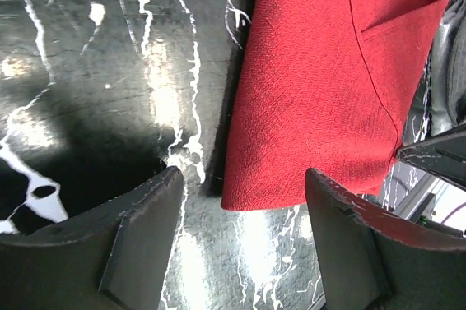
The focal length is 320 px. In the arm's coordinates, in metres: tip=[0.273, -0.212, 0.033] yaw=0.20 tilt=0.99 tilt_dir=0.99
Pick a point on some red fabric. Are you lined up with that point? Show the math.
Red fabric: pixel (350, 6)
Spot straight below the gripper: (206, 163)
Offset right in the image ≈ 0.126 m
Offset up in the image ≈ 0.092 m
Image right, in the arm's axes = (cos(yaw), sin(yaw)) = (cos(0.20), sin(0.20)) = (0.980, 0.199)
Image up, in the arm's axes = (-sin(yaw), cos(yaw)) = (-0.199, 0.980)
Move = offset right × image right + offset up × image up = 0.126 × (0.980, 0.199) + 0.092 × (-0.199, 0.980) = (0.105, 0.115) m
New position = tip + move = (0.273, -0.212) + (0.105, 0.115) = (0.378, -0.097) m
Distance to move = √(0.105² + 0.115²) = 0.156 m
Lined up (within 0.02 m)? 0.156 ≥ 0.02, so no
